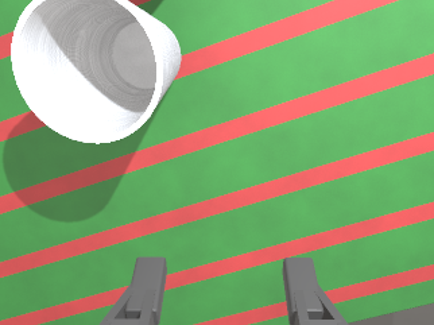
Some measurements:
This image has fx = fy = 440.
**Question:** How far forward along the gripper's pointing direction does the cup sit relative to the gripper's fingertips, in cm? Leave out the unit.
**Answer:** 16.9

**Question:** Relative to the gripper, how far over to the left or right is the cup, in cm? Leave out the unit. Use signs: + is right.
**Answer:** -8.6

